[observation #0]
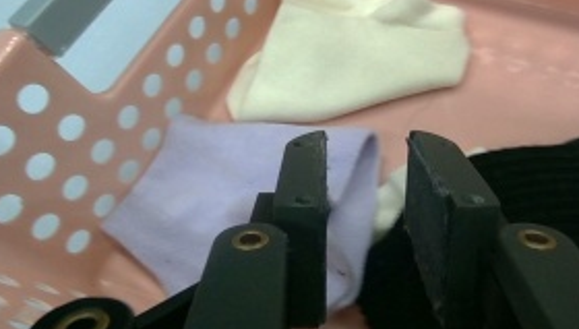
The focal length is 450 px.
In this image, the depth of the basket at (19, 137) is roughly fourteen centimetres.
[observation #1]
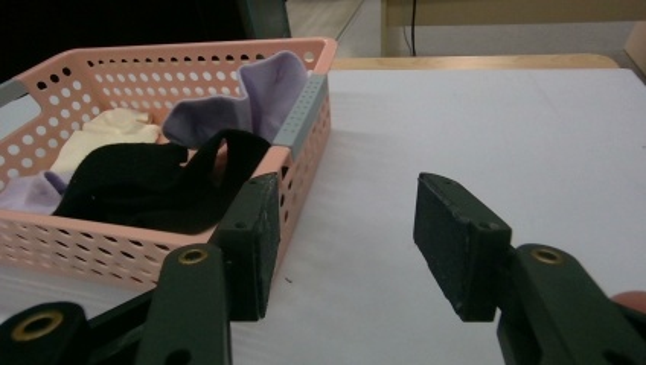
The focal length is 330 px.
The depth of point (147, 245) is seventeen centimetres.
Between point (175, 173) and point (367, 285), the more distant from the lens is point (175, 173).
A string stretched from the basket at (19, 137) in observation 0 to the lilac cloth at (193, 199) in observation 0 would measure six centimetres.
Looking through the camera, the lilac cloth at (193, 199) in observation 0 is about seventeen centimetres away.
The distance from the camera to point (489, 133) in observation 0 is seventeen centimetres.
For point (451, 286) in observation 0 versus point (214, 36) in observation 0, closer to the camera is point (451, 286) in observation 0.
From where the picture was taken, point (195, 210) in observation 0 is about sixteen centimetres away.
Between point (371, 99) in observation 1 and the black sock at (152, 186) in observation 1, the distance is twenty-three centimetres.
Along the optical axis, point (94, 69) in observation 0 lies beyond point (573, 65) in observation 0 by eight centimetres.
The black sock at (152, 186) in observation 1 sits twenty-one centimetres from the camera.
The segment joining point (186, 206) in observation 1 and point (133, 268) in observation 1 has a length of five centimetres.
